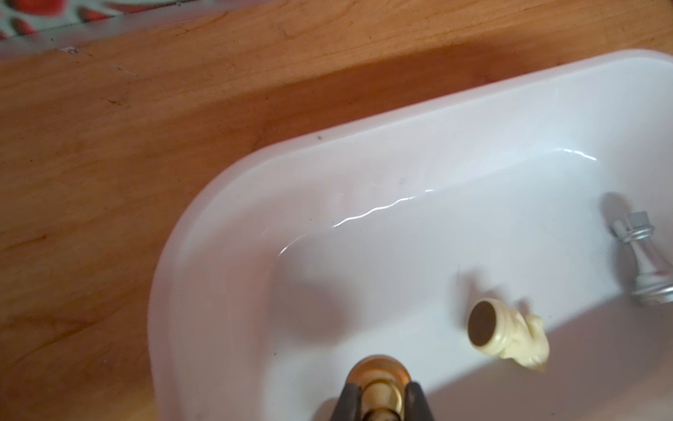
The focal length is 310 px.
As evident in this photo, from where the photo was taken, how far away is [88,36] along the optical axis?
0.656ft

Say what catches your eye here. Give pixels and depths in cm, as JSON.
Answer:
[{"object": "white shallow plastic storage box", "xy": [412, 145], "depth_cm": 12.7}, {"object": "cream knight", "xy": [509, 338], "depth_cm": 13.2}]

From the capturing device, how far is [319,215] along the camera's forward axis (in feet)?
0.507

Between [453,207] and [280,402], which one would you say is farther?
[453,207]

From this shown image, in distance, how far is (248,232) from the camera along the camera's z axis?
126 mm

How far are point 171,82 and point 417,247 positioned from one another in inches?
6.32

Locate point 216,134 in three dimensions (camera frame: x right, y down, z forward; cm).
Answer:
(-6.3, -3.8, 18.3)

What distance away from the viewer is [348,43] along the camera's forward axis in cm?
20.1

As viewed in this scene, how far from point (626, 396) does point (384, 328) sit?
0.134 m

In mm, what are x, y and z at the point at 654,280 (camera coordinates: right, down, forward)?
(164, 34, 139)

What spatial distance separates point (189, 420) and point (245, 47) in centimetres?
18.1

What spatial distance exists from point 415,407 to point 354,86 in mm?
165

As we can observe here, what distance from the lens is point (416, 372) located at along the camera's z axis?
0.474 feet

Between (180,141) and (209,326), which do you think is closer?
(209,326)

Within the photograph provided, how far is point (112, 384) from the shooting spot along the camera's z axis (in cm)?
15.0

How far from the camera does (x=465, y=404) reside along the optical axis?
14.1cm

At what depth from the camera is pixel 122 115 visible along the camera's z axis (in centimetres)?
18.5

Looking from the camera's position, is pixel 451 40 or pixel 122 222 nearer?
pixel 122 222
